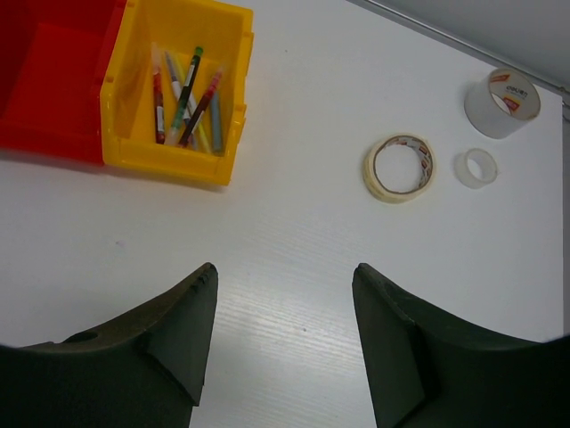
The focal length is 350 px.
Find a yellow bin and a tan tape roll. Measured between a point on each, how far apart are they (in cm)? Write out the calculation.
Yellow bin: pixel (181, 26), depth ≈ 37.2 cm
Tan tape roll: pixel (419, 144), depth ≈ 44.5 cm
Gap in the image plane ≈ 30.3 cm
Depth gap = 44.5 − 37.2 = 7.3 cm
Total distance = √(gap in the image plane² + depth gap²) = √(30.3² + 7.3²) = 31.2 cm
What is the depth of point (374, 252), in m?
0.39
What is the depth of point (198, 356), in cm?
11.5
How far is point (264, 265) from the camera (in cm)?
36.2
